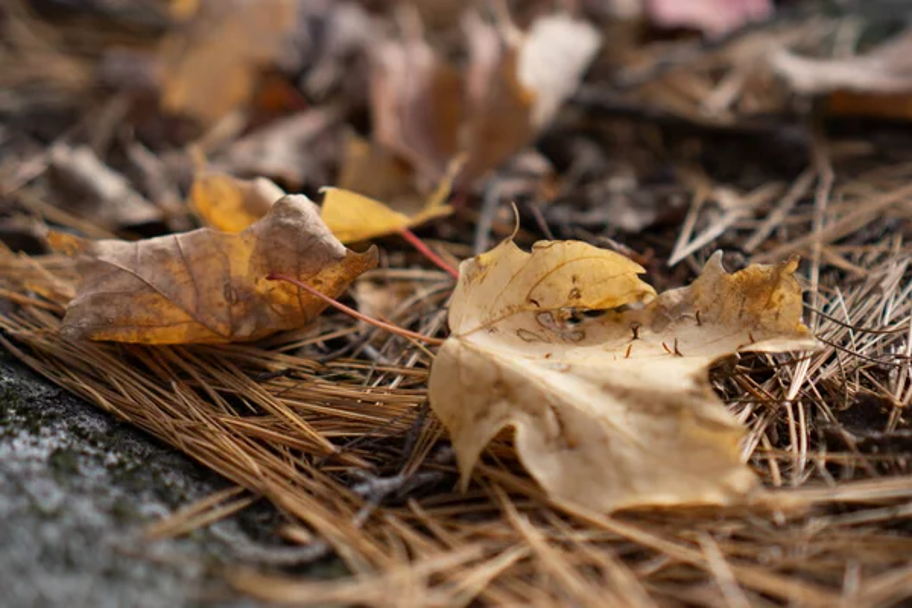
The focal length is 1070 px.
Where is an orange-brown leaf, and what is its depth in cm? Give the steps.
Location: (210, 281)
Opposite edges: (70, 303), (374, 254)
Size in pixels = sqrt((374 - 70)^2 + (303 - 254)^2) = 308 px
True size: about 7.5 cm
Depth = focal length * true size / size in pixels = 1070 * 7.5 / 308 = 26.1 cm
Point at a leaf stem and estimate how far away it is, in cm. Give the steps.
Location: (353, 312)
Opposite edges: (268, 274), (440, 344)
Size in pixels = sqrt((440 - 268)^2 + (344 - 274)^2) = 186 px
True size: about 4.5 cm
Depth = focal length * true size / size in pixels = 1070 * 4.5 / 186 = 25.9 cm
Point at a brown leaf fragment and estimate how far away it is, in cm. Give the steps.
Location: (607, 370)
Opposite edges: (433, 364), (810, 345)
Size in pixels = sqrt((810 - 433)^2 + (364 - 345)^2) = 377 px
True size: about 8.2 cm
Depth = focal length * true size / size in pixels = 1070 * 8.2 / 377 = 23.3 cm
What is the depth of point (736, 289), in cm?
24.9
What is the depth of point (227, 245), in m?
0.260
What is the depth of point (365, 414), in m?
0.257
